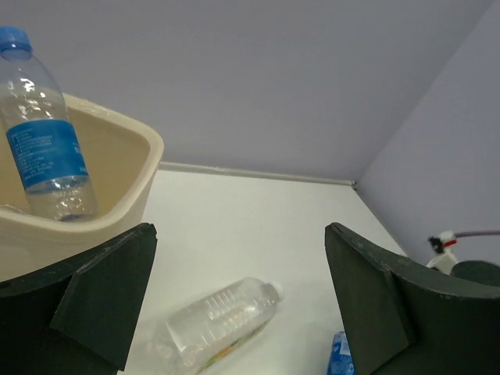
In normalised coordinates running from -1 at the left edge to +1 at the right edge, is the bin seen at (122, 148)'s horizontal coordinate negative or positive?
Options: negative | positive
Answer:
negative
Sharing only one half of the picture, left or right, which half would mostly leave out the bottle seen at (44, 144)?
Options: left | right
Answer:
right
Which of left or right would make the claim 'the blue cap seen at (14, 38) isn't on the gripper's ___' the truth, judging by the camera view?
Options: right | left
Answer:
right
